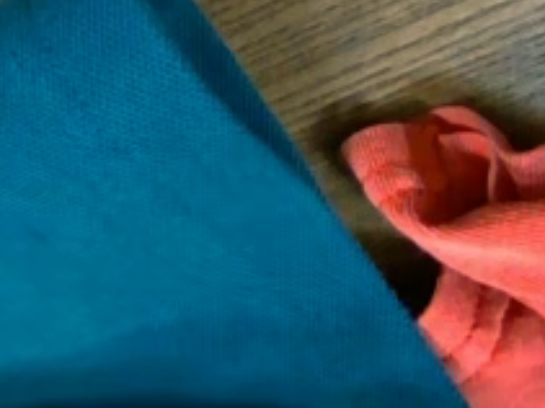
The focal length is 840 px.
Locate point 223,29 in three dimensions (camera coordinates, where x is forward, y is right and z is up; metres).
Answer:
(0.160, -0.010, 0.033)

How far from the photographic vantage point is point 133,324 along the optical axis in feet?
0.515

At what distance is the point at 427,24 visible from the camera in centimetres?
16.1

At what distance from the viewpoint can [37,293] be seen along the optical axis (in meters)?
0.154

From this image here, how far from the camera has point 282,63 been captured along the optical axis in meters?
0.163

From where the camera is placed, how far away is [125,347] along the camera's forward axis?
15.9 centimetres

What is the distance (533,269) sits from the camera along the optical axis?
0.153 metres

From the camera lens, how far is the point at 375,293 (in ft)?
0.500

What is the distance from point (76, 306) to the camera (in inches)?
6.12

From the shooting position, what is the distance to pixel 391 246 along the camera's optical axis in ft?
0.583

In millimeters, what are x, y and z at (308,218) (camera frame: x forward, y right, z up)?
(146, 5, -2)

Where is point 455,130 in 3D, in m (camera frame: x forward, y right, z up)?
(0.164, 0.032, 0.013)
